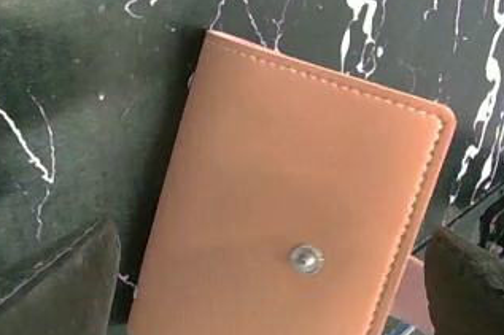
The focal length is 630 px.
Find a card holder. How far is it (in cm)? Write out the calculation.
Position in the image: (306, 165)
Endpoints: (159, 202), (398, 279)
Apparent size = sqrt((398 - 159)**2 + (279 - 202)**2) = 251 px
Actual size ~ 7.4 cm
Depth = focal length * actual size / apparent size = 630 * 7.4 / 251 = 18.6 cm
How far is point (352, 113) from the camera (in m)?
0.17
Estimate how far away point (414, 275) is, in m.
0.21
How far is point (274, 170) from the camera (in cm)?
17.6
